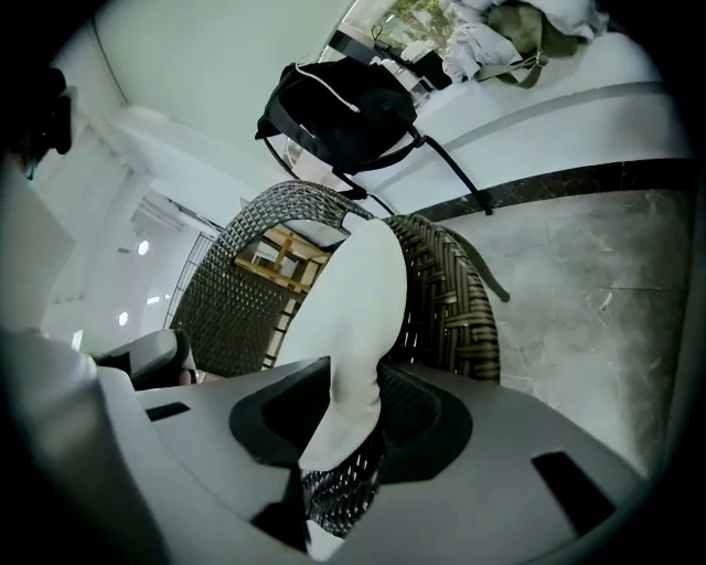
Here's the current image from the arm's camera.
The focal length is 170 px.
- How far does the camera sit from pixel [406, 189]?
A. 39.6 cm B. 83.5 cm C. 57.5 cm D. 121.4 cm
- C. 57.5 cm
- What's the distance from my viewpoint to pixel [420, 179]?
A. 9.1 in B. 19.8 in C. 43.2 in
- B. 19.8 in
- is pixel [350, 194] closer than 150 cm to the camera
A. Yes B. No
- A. Yes
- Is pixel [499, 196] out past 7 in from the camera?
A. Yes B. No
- A. Yes
